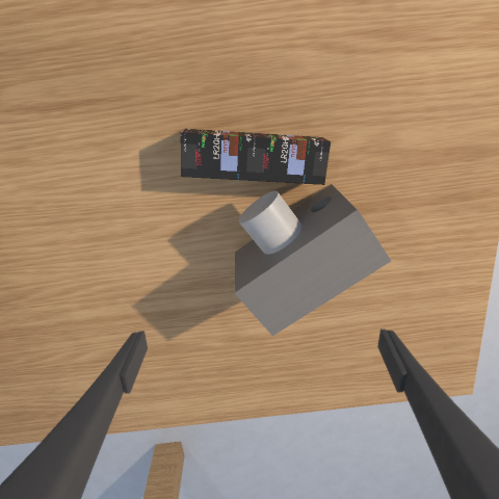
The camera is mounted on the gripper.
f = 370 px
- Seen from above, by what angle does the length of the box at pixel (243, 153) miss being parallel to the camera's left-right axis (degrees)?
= 4
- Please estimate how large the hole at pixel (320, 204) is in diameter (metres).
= 0.024
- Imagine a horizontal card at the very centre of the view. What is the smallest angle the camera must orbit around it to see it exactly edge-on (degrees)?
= 67
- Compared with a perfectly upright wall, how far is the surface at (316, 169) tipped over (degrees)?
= 90
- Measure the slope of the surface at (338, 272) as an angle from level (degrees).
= 0
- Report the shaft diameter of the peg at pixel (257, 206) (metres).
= 0.047
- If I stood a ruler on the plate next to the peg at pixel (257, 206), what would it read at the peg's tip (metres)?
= 0.041
